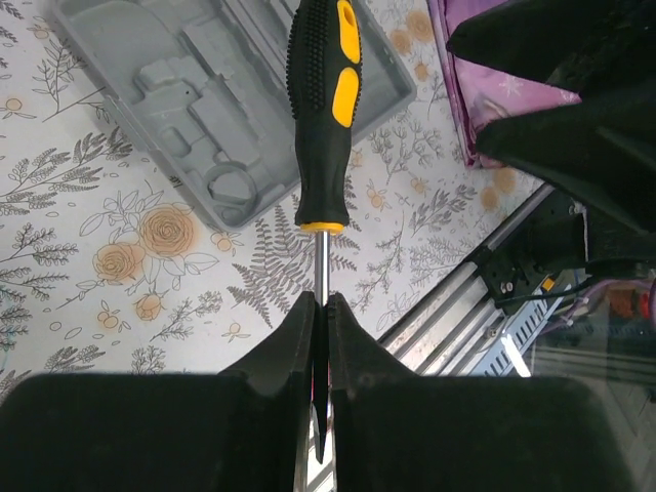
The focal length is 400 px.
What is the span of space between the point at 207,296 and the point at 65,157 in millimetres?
138

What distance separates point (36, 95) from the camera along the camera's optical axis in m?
0.27

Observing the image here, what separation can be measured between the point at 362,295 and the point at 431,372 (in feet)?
0.36

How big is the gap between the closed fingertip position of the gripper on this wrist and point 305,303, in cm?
2.1

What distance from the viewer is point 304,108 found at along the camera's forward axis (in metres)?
0.13

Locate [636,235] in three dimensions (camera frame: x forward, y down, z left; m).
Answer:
(0.362, -0.015, -0.281)

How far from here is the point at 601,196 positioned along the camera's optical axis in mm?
149

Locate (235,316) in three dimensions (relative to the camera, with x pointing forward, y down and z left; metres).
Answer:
(0.315, 0.051, 0.075)

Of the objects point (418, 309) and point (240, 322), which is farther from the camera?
point (418, 309)

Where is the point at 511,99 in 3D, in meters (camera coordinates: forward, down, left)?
(0.472, -0.181, -0.217)

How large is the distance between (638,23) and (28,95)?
349 mm

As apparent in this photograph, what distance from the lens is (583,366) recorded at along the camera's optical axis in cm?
101.6

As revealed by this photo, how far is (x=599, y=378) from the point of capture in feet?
3.33

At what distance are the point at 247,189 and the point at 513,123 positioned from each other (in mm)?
226

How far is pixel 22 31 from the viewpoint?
0.27 meters

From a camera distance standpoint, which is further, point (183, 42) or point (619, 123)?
point (183, 42)

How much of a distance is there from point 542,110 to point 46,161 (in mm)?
297

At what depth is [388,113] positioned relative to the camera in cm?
38.4

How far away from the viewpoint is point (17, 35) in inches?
10.60

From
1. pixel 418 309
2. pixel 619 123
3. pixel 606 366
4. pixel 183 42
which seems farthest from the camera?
pixel 606 366

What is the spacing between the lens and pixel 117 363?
27.4cm

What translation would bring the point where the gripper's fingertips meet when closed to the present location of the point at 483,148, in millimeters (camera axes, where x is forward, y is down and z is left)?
(-11, -55, -57)

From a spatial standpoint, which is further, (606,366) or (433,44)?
(606,366)

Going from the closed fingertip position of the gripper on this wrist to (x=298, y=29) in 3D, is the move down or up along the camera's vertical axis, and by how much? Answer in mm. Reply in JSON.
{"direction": "up", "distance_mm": 91}

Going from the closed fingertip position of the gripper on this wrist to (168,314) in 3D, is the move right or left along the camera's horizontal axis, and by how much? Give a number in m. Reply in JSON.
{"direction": "left", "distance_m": 0.115}

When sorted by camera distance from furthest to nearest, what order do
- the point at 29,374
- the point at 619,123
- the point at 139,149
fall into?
the point at 139,149, the point at 29,374, the point at 619,123

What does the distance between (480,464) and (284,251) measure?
0.32 metres
